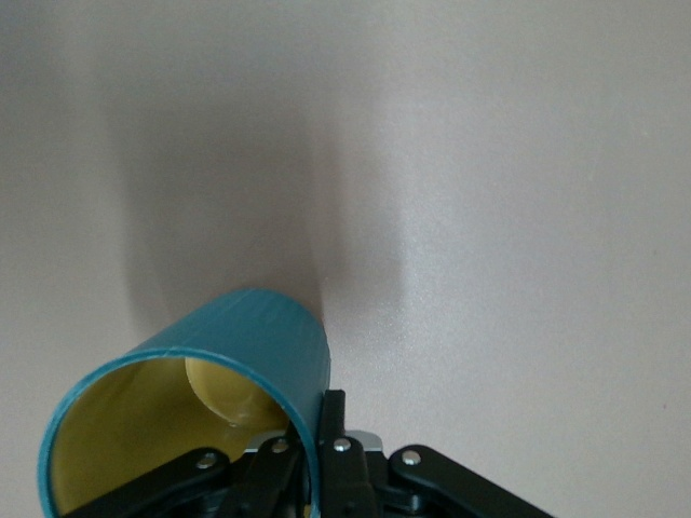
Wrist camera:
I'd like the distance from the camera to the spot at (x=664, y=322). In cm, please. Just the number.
21.4
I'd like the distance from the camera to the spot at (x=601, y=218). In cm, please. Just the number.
20.4
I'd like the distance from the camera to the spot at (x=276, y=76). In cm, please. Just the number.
18.9
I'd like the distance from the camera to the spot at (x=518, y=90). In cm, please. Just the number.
19.3
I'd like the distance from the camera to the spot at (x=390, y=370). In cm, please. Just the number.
21.5
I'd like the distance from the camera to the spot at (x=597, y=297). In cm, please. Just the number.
21.1
